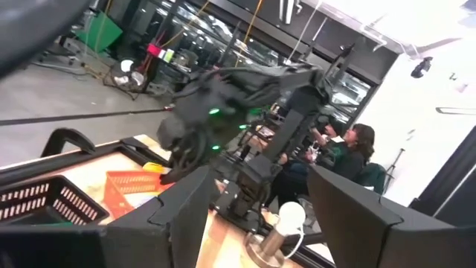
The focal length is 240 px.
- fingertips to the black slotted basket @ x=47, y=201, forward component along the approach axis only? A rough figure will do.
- 22 cm
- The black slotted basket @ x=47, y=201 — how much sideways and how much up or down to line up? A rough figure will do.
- Left by 31 cm / down by 17 cm
